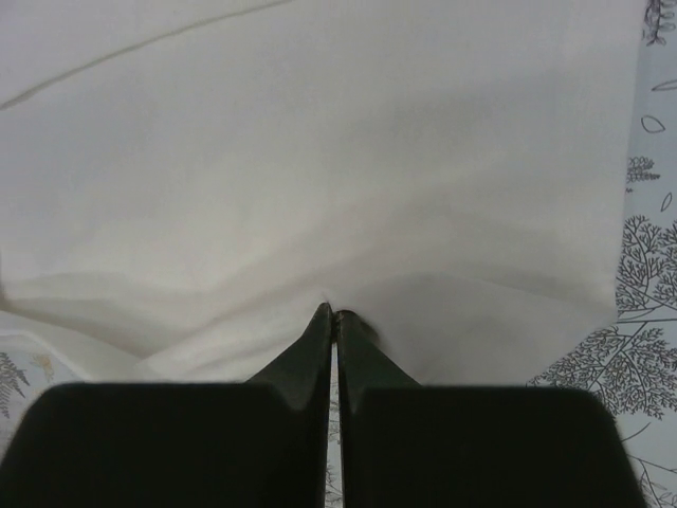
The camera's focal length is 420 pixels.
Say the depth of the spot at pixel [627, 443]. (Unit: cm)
20.5

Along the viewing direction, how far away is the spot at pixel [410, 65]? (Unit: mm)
177

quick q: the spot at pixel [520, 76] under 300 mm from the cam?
yes

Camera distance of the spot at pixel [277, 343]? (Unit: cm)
24.1

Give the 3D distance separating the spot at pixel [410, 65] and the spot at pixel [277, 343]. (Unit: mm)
161

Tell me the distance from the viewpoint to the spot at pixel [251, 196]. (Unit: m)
0.222

